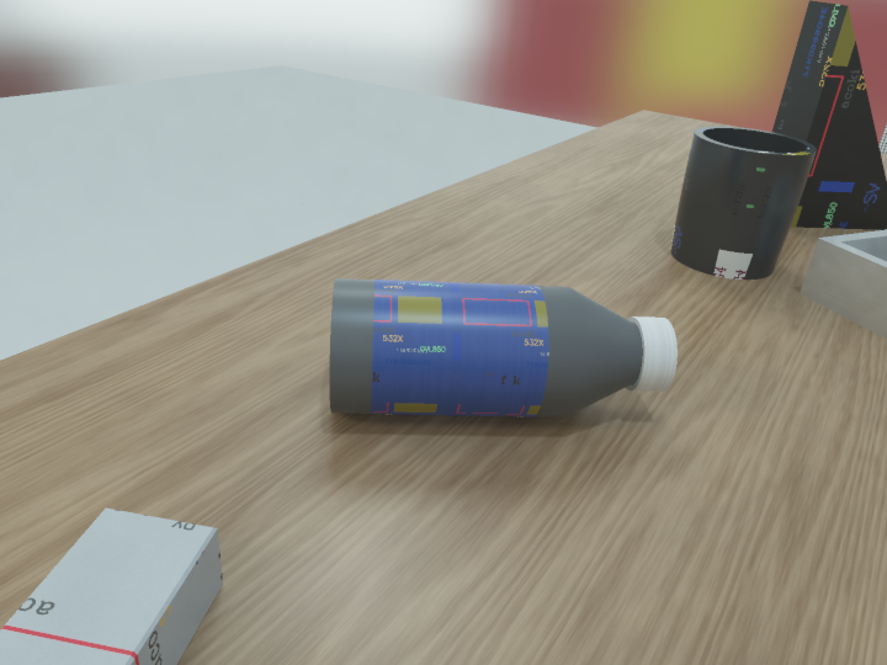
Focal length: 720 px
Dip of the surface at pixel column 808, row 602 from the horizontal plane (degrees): 0
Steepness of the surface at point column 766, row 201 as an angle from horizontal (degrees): 89
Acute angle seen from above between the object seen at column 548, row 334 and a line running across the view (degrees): 4
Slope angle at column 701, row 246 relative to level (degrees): 87
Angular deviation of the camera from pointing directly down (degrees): 62
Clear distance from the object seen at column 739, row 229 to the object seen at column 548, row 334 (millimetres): 157
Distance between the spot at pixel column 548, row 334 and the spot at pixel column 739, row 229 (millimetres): 219
